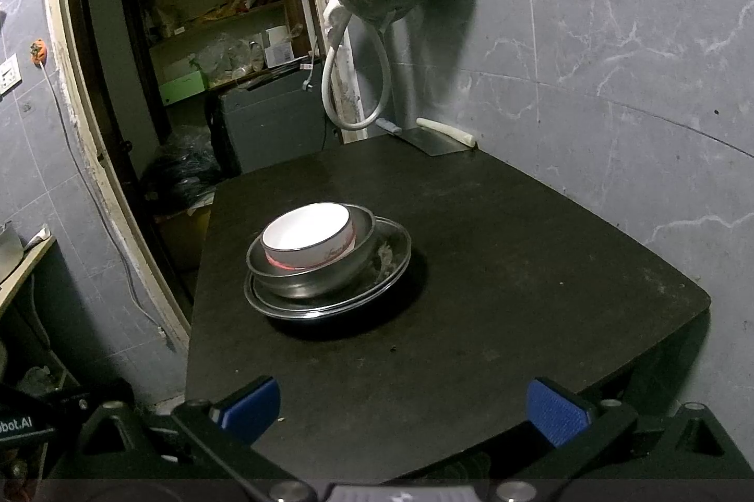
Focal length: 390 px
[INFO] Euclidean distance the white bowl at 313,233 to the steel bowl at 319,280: 1.7 in.
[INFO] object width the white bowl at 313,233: 3.2 in.
